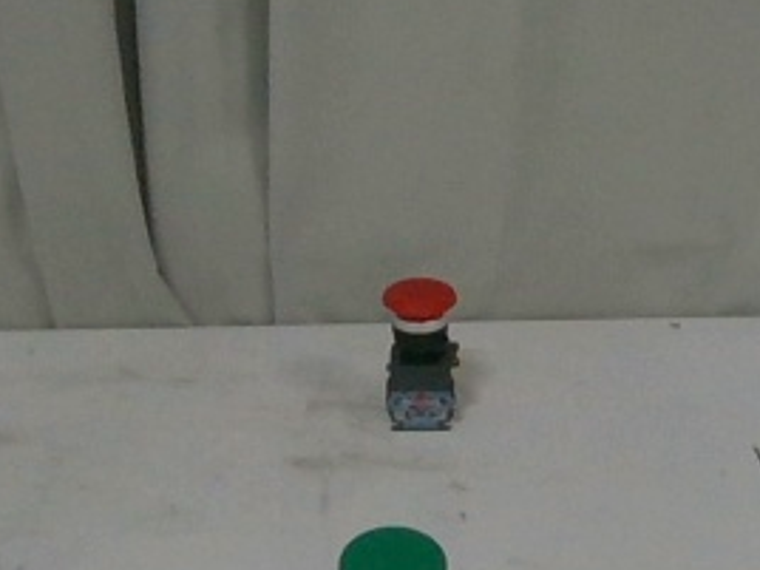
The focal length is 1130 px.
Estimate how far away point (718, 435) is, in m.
0.599
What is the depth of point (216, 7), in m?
0.589
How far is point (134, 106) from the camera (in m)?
0.629
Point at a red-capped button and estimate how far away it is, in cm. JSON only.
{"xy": [415, 302], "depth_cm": 57.7}
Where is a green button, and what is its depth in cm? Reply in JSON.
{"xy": [389, 565], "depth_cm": 41.1}
